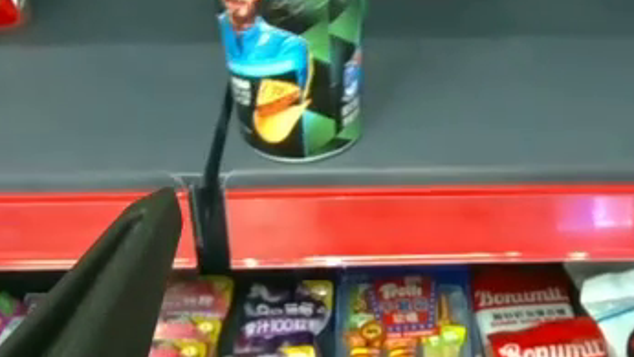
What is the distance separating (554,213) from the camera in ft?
0.964

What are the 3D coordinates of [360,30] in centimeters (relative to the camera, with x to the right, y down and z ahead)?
(2.1, -6.9, 29.3)

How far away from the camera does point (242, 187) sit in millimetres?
308

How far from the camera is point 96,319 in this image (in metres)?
0.094

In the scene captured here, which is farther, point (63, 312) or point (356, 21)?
point (356, 21)

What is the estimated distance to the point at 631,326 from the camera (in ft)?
2.098

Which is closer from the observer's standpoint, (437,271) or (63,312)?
(63,312)

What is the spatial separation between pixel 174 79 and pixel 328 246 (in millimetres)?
155

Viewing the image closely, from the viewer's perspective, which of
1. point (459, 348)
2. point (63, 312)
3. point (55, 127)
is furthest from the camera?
point (459, 348)

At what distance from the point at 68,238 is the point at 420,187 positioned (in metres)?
0.183

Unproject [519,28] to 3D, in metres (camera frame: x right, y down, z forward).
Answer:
(0.139, -0.103, 0.416)

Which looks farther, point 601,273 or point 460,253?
point 601,273

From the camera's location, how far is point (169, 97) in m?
0.370

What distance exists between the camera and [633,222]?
0.293 meters

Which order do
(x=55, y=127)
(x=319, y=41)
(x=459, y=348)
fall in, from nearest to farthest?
(x=319, y=41)
(x=55, y=127)
(x=459, y=348)

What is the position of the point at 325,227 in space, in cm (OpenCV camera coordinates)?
(0.4, 2.5, 30.3)

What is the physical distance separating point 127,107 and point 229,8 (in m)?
0.121

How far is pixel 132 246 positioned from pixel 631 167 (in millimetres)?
270

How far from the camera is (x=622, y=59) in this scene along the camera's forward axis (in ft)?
1.248

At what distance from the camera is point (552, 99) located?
1.140 ft

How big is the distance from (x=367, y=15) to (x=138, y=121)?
0.182 metres

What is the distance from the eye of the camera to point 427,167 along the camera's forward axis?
0.304 metres

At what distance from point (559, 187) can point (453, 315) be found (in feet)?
1.381
